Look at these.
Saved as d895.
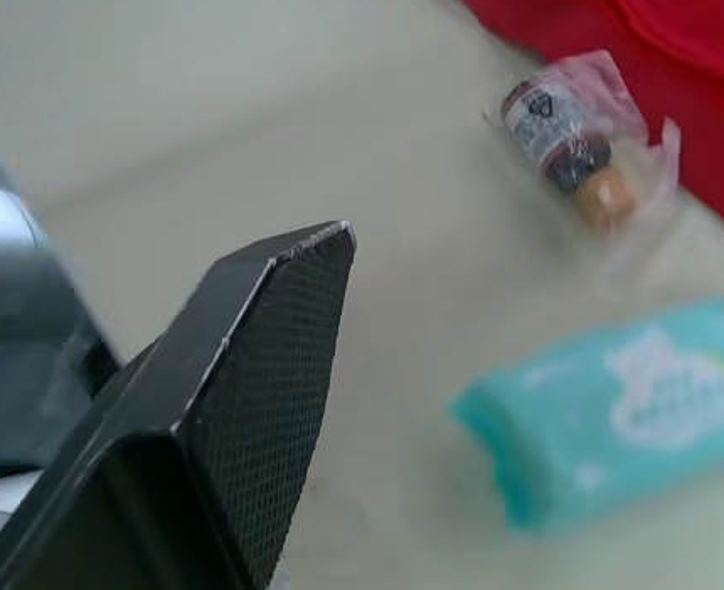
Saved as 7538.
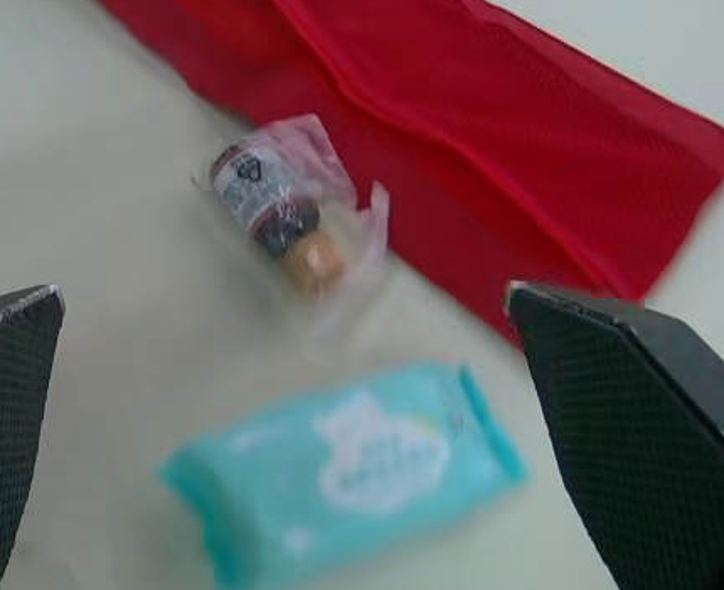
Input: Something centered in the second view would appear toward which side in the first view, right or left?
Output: right
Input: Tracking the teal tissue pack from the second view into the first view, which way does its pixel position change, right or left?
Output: right
